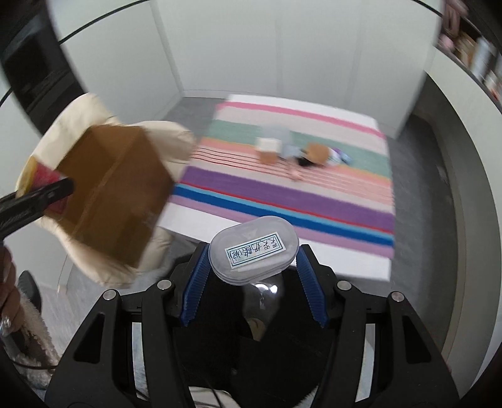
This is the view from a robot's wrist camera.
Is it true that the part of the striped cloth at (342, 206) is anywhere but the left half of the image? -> yes
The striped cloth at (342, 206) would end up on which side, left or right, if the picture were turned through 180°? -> left
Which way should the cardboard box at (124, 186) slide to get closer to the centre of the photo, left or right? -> right
